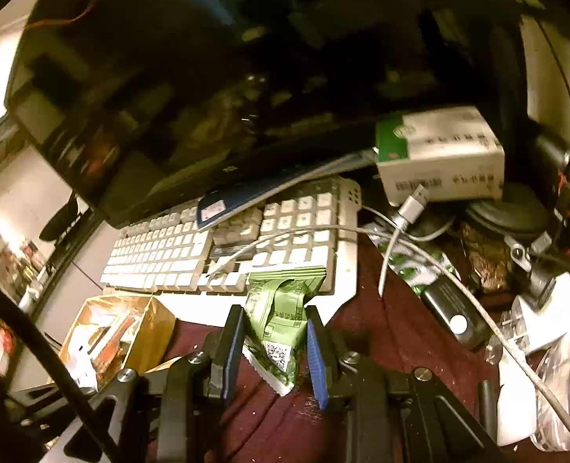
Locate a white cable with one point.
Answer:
(349, 228)

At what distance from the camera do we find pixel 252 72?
17.9 cm

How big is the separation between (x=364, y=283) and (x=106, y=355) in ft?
0.877

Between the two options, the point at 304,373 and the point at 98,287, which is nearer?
the point at 304,373

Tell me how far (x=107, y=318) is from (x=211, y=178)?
283 mm

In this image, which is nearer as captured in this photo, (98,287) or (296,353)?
(296,353)

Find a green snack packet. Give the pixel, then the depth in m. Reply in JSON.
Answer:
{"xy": [280, 317], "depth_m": 0.110}

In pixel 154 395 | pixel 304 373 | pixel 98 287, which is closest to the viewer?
pixel 154 395

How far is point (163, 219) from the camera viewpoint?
0.338m

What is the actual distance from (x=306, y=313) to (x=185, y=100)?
0.228m

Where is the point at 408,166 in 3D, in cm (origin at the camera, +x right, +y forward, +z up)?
(8.6, 15.0, 4.7)

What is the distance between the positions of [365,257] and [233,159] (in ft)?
0.582

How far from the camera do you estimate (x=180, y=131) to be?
23.9 cm

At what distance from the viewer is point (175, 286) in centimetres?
24.7

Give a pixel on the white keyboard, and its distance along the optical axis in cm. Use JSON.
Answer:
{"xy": [182, 254], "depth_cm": 27.1}

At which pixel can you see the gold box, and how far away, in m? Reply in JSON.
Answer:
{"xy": [154, 325], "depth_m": 0.206}

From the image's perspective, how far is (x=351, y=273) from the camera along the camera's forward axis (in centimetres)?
18.2

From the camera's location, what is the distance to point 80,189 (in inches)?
13.63

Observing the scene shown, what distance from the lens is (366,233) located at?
7.24 inches

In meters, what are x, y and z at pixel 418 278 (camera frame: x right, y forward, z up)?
(0.100, 0.158, -0.033)

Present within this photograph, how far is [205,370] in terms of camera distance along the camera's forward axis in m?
0.071
